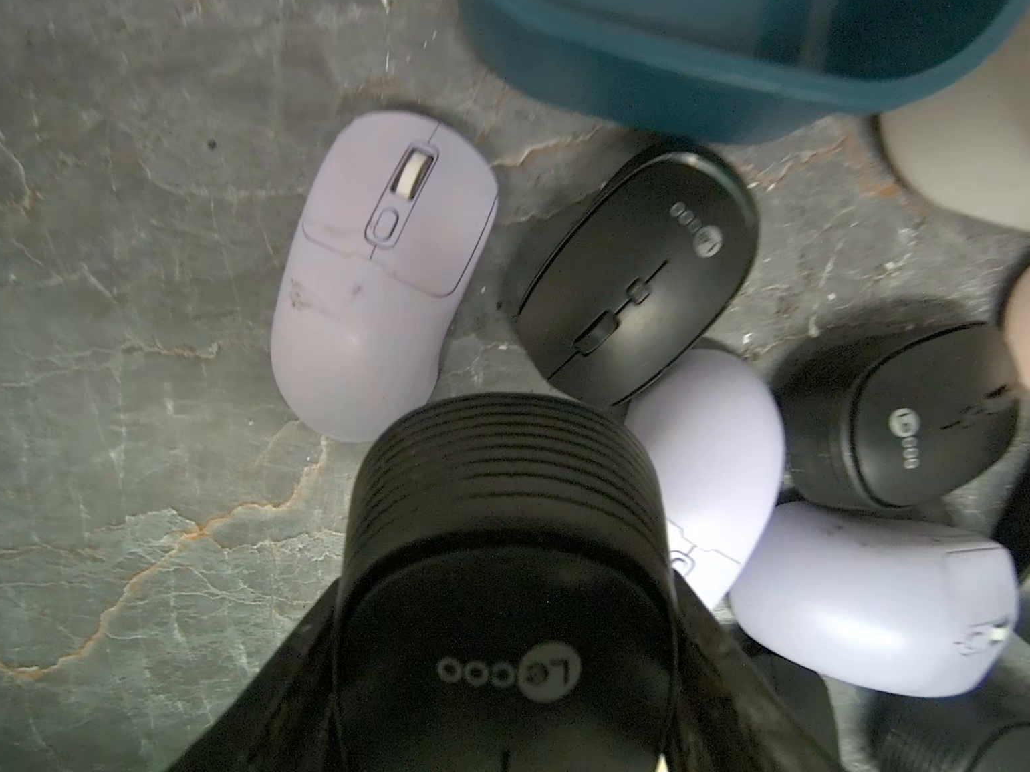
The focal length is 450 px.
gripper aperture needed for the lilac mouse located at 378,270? Somewhere near 0.054 m.
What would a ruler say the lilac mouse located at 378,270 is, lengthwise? It measures roughly 0.109 m.
